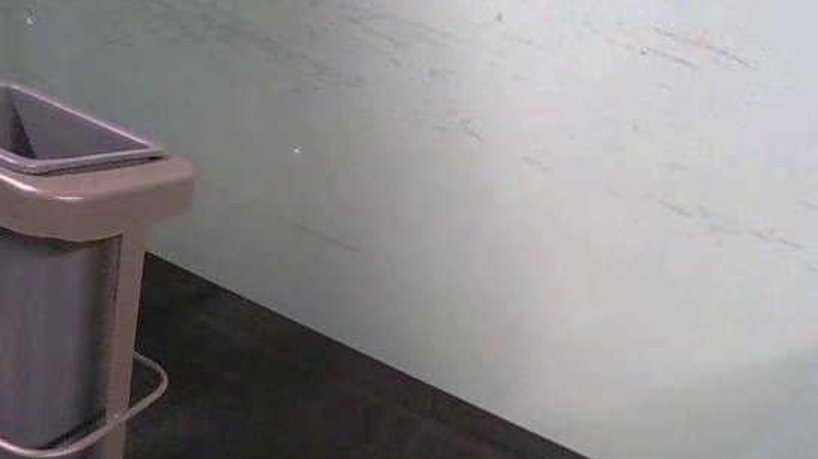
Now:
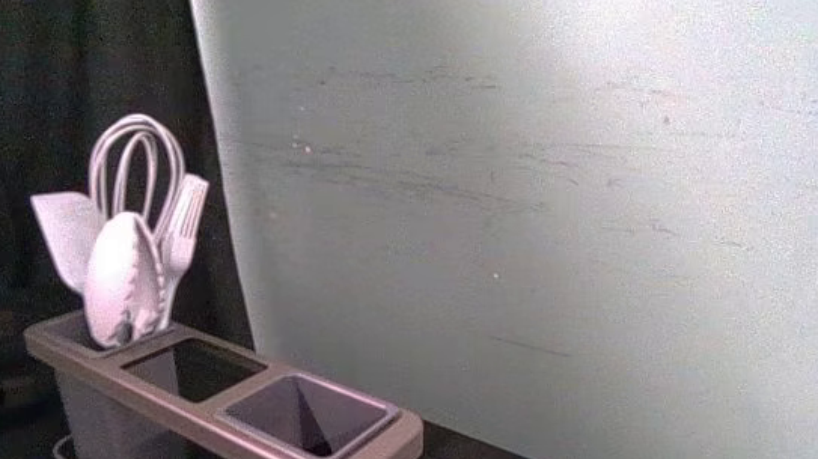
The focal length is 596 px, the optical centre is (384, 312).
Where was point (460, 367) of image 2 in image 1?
[239, 250]
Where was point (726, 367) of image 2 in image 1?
[500, 282]
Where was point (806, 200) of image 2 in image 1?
[600, 130]
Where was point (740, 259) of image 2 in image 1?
[534, 177]
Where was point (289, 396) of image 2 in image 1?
out of view
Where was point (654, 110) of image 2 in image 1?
[489, 3]
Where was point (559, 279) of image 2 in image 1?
[362, 167]
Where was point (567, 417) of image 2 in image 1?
[343, 316]
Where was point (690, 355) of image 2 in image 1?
[471, 266]
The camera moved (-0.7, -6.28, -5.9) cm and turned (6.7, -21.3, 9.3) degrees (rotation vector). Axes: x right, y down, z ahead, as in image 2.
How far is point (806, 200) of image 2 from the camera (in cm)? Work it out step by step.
In image 1: (600, 130)
Lens distortion: small
Without the rotation = (600, 130) rotated by (-6.7, 21.3, -9.3) degrees = (853, 113)
Disparity in y = 113 − 200 = -87 px
Pixels from centre = 113 − 312 = -199 px
Depth = (focal length × move down − pixels from centre × move ahead) / disparity = (596 × (-6.28) − (-199) × (-5.9)) / (-87) = (-3742.88 − 1174.1) / (-87) = -4916.98 / (-87) = 56.5 cm
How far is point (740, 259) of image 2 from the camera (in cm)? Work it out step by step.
In image 1: (534, 177)
Lens distortion: small
Without the rotation = (534, 177) rotated by (-6.7, 21.3, -9.3) degrees = (775, 186)
Disparity in y = 186 − 259 = -73 px
Pixels from centre = 186 − 312 = -126 px
Depth = (focal length × move down − pixels from centre × move ahead) / disparity = (596 × (-6.28) − (-126) × (-5.9)) / (-73) = (-3742.88 − 743.4) / (-73) = -4486.28 / (-73) = 61.5 cm
